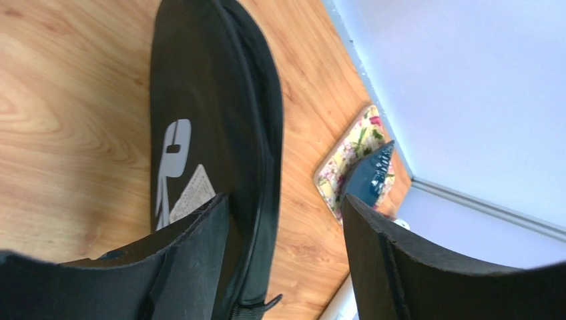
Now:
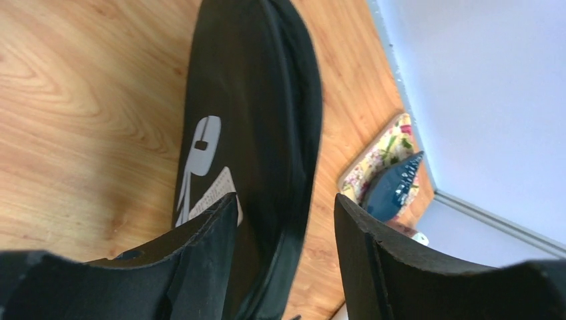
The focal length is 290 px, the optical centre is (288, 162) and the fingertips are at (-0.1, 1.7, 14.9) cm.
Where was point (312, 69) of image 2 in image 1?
[269, 66]
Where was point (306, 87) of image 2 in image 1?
[266, 82]
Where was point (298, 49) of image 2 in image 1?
[255, 49]
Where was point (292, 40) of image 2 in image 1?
[249, 41]
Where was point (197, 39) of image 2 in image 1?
[155, 48]
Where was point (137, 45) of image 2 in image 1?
[94, 59]
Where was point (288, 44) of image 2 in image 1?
[245, 45]
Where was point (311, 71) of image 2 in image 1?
[269, 68]
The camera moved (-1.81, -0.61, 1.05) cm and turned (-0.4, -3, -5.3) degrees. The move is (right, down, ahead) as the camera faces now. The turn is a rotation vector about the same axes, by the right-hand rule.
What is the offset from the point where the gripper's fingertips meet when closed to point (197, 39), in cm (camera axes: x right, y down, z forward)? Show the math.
In image 1: (155, 48)
Lens distortion: small, but the parallax is too slight for a reliable depth
Depth by eye ≈ 26.8 cm
Right of the camera ≈ -8.5 cm
Down from the camera ≈ -11.6 cm
From the fingertips = (right, down, depth) - fingertips = (-8.5, -11.6, 26.8) - (-0.1, 1.7, 14.9) = (-8.4, -13.3, 11.9) cm
Between the fingers? no
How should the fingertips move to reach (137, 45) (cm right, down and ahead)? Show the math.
In image 1: (94, 59)
Lens distortion: small, but the parallax is too slight for a reliable depth
Depth by eye ≈ 24.9 cm
Right of the camera ≈ -13.1 cm
Down from the camera ≈ -10.2 cm
From the fingertips = (right, down, depth) - fingertips = (-13.1, -10.2, 24.9) - (-0.1, 1.7, 14.9) = (-13.0, -11.9, 10.0) cm
Between the fingers? no
